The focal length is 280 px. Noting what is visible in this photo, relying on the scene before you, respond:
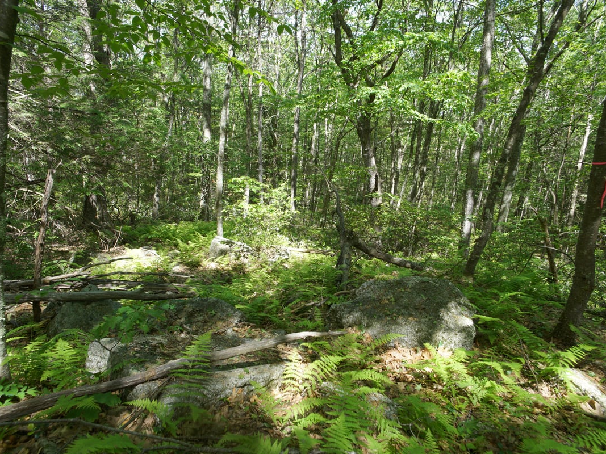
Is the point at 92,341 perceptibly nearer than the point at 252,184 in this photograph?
Yes

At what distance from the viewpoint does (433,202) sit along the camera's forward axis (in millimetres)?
28968

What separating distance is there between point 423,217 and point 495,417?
8337 mm

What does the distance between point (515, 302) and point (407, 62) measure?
13164 millimetres

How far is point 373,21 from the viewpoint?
10758 millimetres

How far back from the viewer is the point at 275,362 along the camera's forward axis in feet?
11.5

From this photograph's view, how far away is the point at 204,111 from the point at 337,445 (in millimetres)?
16009

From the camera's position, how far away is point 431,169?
26.9 meters

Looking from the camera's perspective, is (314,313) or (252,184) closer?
(314,313)

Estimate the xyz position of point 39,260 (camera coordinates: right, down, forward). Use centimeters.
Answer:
(-414, 53, 461)

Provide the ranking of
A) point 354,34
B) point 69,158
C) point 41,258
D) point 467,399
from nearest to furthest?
point 467,399, point 41,258, point 69,158, point 354,34

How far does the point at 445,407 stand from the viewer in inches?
123

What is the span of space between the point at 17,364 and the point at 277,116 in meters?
23.2

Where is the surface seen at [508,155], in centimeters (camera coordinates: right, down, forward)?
(433, -151, 562)

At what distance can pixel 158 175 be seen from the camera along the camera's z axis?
1083 cm

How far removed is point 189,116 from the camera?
27.7 m

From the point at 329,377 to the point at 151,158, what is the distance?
8603 mm

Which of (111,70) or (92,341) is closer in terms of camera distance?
(111,70)

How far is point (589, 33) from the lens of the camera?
966 cm

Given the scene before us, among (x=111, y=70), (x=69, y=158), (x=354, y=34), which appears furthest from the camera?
(x=354, y=34)

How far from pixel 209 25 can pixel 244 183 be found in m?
9.27

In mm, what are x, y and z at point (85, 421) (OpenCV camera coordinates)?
(-1559, 1406, 2090)

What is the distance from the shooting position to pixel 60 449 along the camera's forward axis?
2208mm
